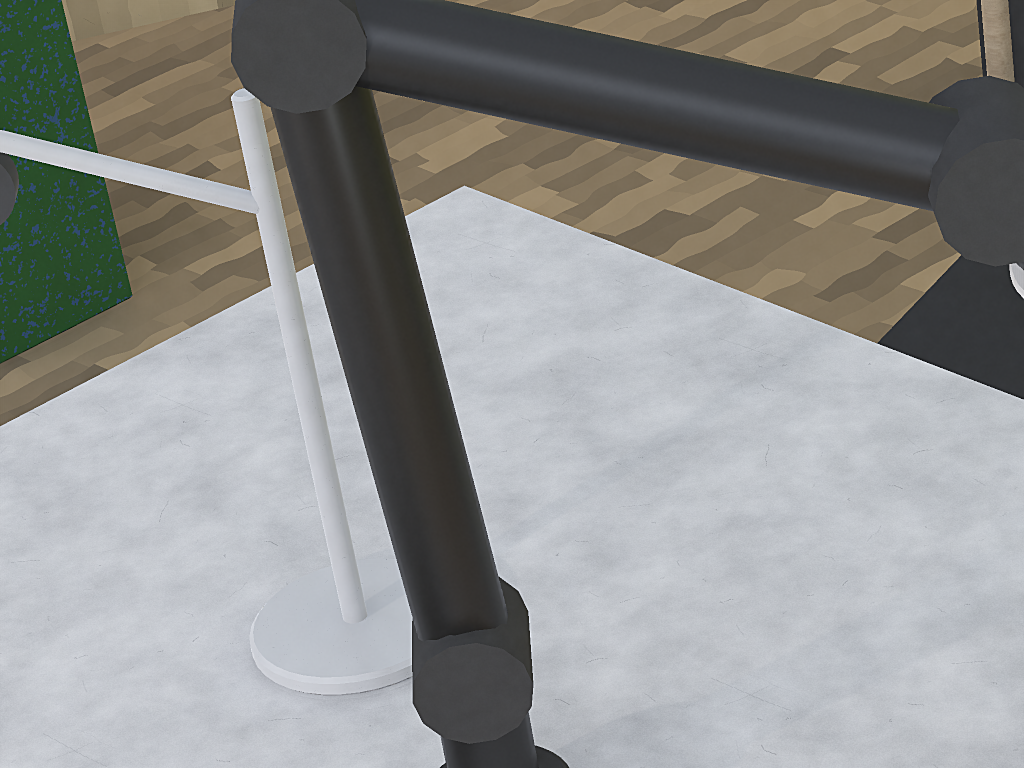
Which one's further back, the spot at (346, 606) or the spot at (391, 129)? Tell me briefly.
The spot at (391, 129) lies farther out.
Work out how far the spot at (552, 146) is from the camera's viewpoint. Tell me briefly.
It's about 14.9 feet away.
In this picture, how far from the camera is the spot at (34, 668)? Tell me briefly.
It's 6.7 feet away.
